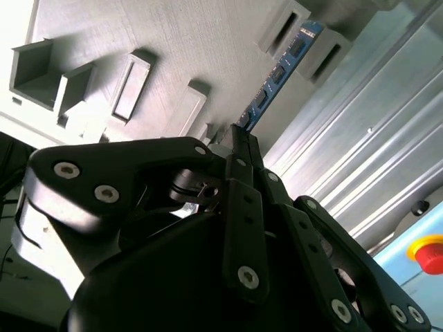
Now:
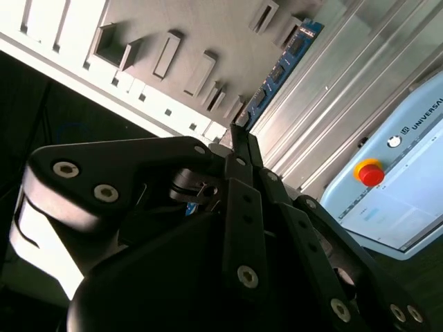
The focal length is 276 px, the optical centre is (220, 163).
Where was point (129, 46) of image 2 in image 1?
[64, 78]
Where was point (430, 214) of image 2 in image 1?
out of view
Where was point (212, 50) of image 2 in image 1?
[202, 79]
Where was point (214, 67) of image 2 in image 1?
[206, 105]
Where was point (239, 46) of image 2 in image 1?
[243, 73]
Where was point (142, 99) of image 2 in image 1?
hidden
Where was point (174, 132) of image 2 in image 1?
hidden
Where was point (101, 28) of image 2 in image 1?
[16, 49]
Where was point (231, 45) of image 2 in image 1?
[231, 71]
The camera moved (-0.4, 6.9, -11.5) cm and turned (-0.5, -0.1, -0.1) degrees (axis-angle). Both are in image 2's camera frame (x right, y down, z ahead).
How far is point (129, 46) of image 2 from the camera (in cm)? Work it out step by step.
In image 1: (64, 78)
Lens distortion: small
Without the rotation = (64, 78) rotated by (0.5, 0.1, 0.1) degrees = (64, 75)
Parallax in x = 64 - 129 = -65 px
Pixels from centre = 64 - 220 = -156 px
Depth = (focal length × move right - pixels from centre × move ahead) / parallax = (276 × (-0.4) - (-156) × (-11.5)) / (-65) = (-110.4 - 1794) / (-65) = -1904.4 / (-65) = 29.3 cm
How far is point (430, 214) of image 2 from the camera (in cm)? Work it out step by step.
In image 1: out of view, so can't triangulate
Depth by eye ≈ 42.4 cm
